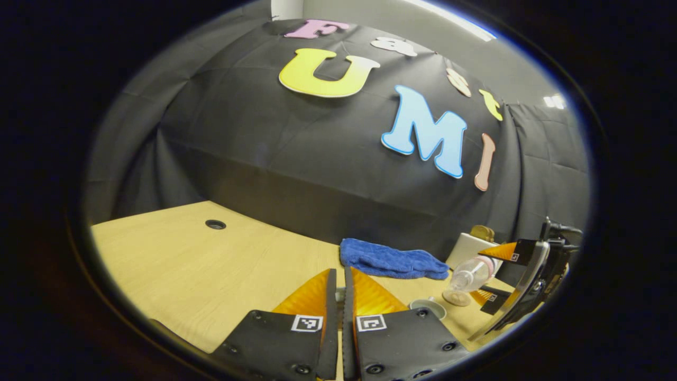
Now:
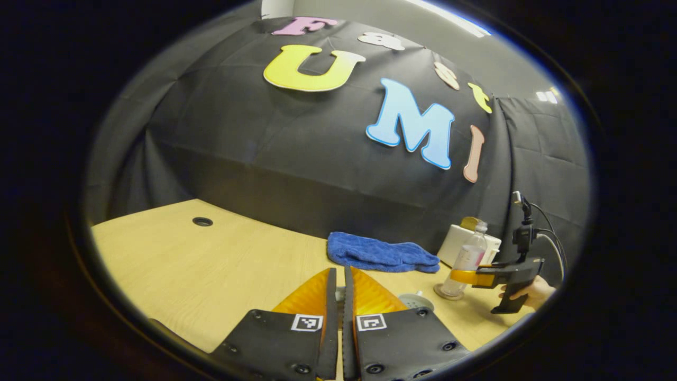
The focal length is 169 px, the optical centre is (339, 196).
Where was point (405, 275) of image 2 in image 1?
[415, 281]
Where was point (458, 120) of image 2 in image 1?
[470, 129]
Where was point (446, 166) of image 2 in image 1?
[458, 175]
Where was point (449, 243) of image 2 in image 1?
[458, 251]
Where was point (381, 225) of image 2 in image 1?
[393, 232]
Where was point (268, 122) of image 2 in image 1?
[284, 127]
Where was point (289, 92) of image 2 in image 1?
[305, 97]
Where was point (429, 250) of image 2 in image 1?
[439, 257]
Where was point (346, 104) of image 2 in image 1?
[362, 111]
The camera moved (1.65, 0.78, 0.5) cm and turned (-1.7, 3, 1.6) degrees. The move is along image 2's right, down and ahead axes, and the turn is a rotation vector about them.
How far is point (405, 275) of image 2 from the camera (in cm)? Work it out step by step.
In image 1: (415, 281)
Lens distortion: too large to triangulate
Estimated depth ~ 37.5 cm
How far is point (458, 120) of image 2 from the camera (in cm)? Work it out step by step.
In image 1: (470, 129)
Lens distortion: too large to triangulate
Estimated depth ~ 54.8 cm
